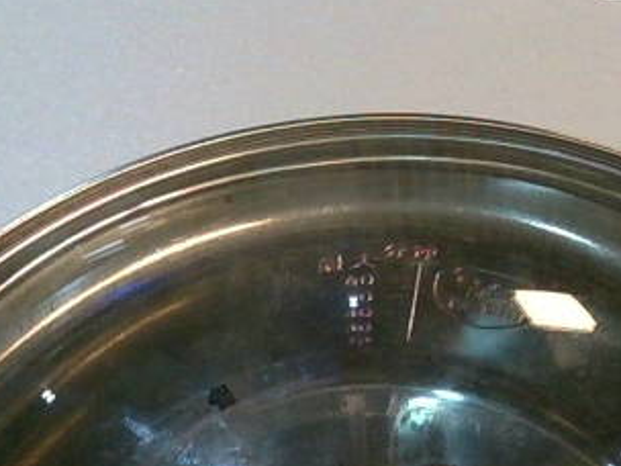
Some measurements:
Prompt: What's the camera's distance to the point at (x=217, y=66), in centimeters? Use a full sentence.
Response: Measured from the camera, the point at (x=217, y=66) is 39.9 centimeters away.

Prompt: If you stretched a string from the point at (x=148, y=60) straight to the point at (x=387, y=164), how long would it be, in centimeters? Use a full sentence.
Response: The Euclidean distance from the point at (x=148, y=60) to the point at (x=387, y=164) measures 23.7 centimeters.

Prompt: which one closer to camera, the point at (x=148, y=60) or the point at (x=354, y=191)? Use a full sentence.
Response: Of the point at (x=148, y=60) and the point at (x=354, y=191), the one in front from the camera's view is the point at (x=354, y=191).

Prompt: What's nearer the camera in this picture, the point at (x=213, y=92) or the point at (x=90, y=287)? Use a full sentence.
Response: Of the point at (x=213, y=92) and the point at (x=90, y=287), nearest the camera position is the point at (x=90, y=287).

Prompt: From the camera, how far is the point at (x=387, y=164), in centimeters? Use a full sentence.
Response: The distance from the camera to the point at (x=387, y=164) is 19.3 centimeters.

